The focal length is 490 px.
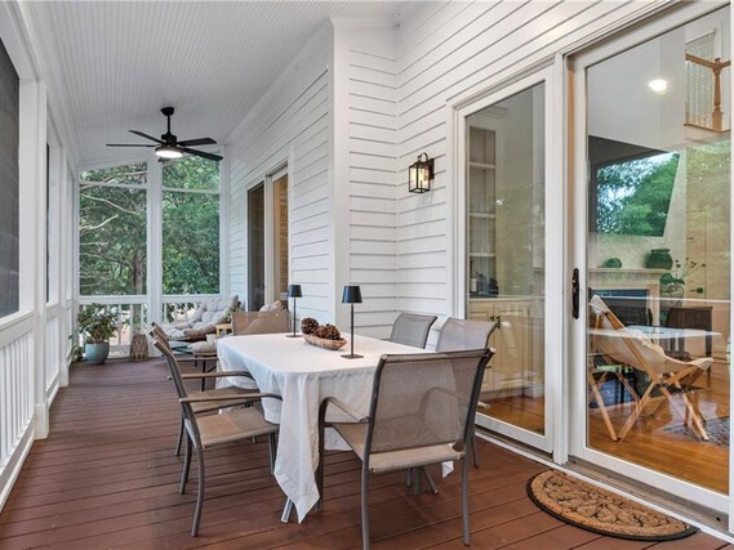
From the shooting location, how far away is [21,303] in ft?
11.6

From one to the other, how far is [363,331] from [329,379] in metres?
2.28

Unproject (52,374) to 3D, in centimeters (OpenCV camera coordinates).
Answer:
(-323, 102, 489)

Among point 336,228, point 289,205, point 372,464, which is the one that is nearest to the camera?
point 372,464

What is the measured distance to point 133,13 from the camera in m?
4.01

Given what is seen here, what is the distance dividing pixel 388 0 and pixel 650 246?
10.2ft

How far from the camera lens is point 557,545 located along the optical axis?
2187 millimetres

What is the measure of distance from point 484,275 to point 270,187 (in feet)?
12.6

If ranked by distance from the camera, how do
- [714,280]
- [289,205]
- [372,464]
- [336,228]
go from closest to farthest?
[372,464]
[714,280]
[336,228]
[289,205]

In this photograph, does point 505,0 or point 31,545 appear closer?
point 31,545

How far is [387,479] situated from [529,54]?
2.91m

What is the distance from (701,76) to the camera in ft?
8.31

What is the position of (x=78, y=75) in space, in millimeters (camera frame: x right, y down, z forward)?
(-2934, -2030, 4853)

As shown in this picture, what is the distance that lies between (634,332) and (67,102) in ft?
19.2

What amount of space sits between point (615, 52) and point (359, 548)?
2.99 meters

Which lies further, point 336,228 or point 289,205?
point 289,205

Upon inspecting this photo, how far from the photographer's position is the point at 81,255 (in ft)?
24.6

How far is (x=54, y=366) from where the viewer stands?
5072 millimetres

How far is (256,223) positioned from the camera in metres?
7.36

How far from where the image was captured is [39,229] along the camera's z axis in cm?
362

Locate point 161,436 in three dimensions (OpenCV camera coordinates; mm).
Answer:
(-1574, 1237, 3688)

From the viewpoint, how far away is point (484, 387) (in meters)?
3.92

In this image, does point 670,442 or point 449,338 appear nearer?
point 670,442
